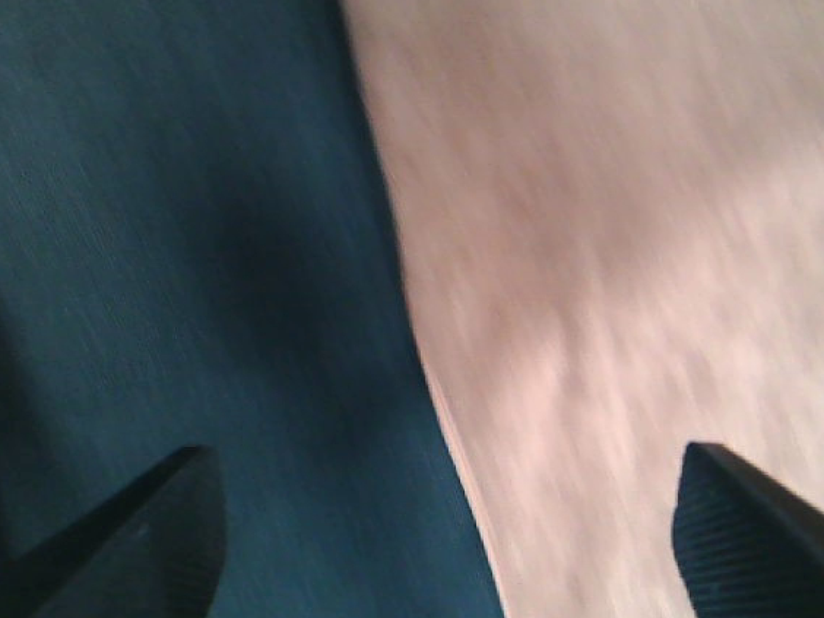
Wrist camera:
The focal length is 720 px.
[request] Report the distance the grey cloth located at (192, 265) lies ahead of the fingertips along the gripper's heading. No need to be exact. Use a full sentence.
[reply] The axial distance from the jaws to the grey cloth located at (192, 265) is 5 in.
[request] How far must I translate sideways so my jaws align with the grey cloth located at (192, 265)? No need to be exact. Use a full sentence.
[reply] The left-right offset of the grey cloth located at (192, 265) with respect to the end effector is 3 in left.
